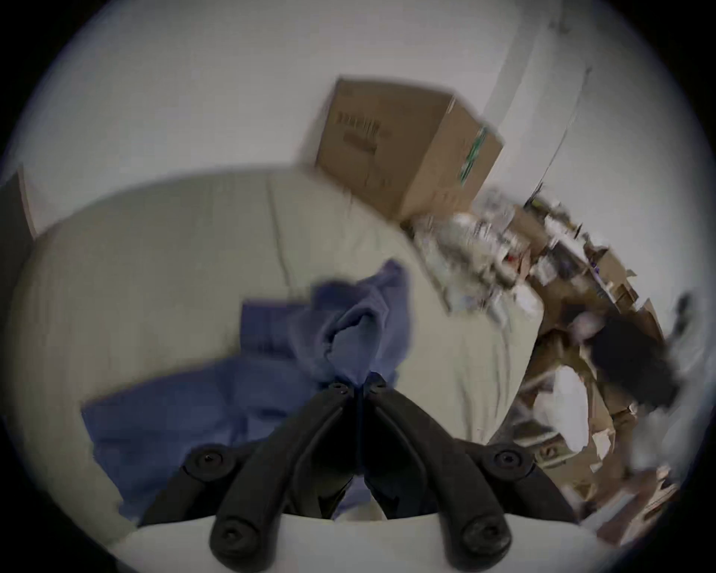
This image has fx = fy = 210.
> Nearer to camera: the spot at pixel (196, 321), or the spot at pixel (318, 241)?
the spot at pixel (196, 321)
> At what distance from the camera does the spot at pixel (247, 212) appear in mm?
474 millimeters
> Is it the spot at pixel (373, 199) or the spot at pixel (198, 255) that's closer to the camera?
the spot at pixel (198, 255)
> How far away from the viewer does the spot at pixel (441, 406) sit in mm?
283 millimeters
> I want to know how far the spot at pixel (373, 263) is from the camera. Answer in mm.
479 millimeters
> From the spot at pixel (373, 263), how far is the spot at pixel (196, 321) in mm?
369 millimeters
